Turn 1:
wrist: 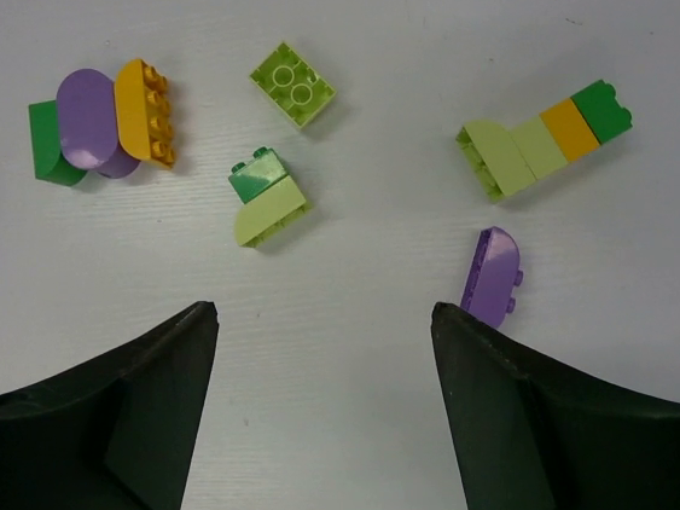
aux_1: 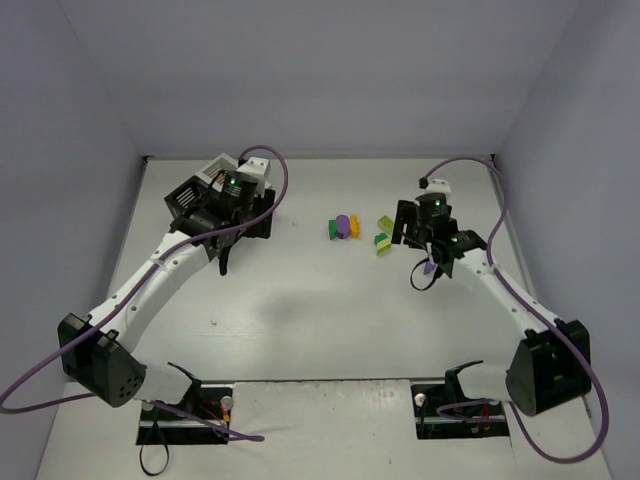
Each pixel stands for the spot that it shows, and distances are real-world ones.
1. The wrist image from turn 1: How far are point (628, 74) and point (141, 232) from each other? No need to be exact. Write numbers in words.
thirty-two centimetres
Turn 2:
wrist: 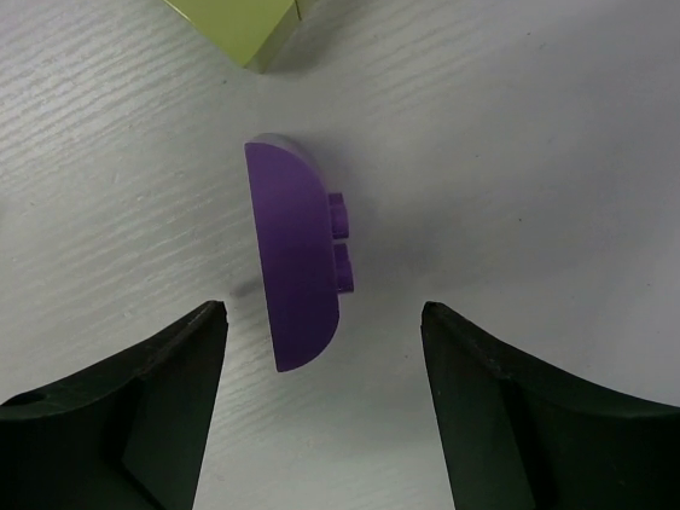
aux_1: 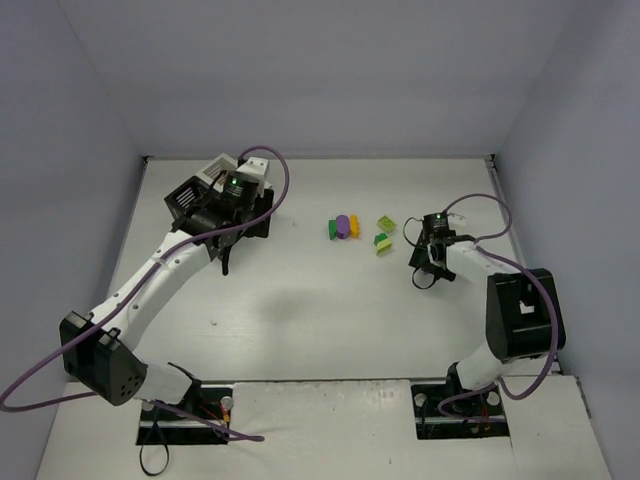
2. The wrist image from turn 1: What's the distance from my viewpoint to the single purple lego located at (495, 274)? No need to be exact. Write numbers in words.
twenty-six centimetres
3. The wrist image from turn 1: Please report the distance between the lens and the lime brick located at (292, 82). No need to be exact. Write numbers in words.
twenty-eight centimetres
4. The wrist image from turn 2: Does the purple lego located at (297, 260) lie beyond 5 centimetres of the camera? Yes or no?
yes
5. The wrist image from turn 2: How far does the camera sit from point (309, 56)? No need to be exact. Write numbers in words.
fourteen centimetres
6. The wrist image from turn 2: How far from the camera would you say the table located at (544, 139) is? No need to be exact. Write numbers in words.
fifteen centimetres
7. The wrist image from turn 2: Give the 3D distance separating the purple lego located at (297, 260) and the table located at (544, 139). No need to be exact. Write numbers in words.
nine centimetres
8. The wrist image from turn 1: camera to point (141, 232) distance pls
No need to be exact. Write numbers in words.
thirty-one centimetres
